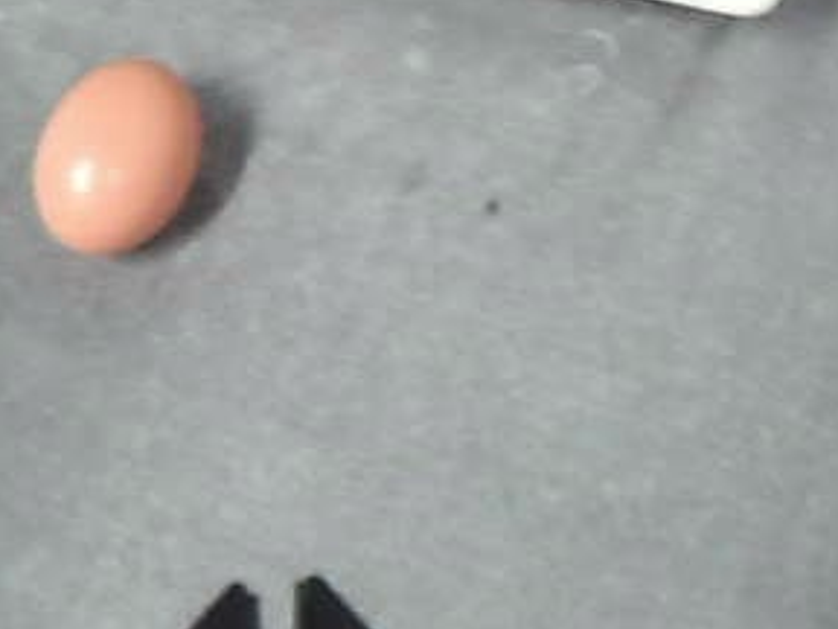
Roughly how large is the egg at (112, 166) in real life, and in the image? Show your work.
Real size: about 5.8 cm
Opposite edges: (71, 249), (164, 64)
Size in pixels = sqrt((164 - 71)^2 + (249 - 64)^2) = 207 px
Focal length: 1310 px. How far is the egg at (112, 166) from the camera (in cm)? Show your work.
Distance = focal length * real size / size in pixels = 1310 * 5.8 / 207 = 36.7 cm
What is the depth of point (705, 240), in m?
0.34
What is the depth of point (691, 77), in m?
0.36
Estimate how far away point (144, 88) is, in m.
0.36
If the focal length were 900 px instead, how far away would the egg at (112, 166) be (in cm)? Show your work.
Distance = focal length * real size / size in pixels = 900 * 5.8 / 207 = 25.2 cm
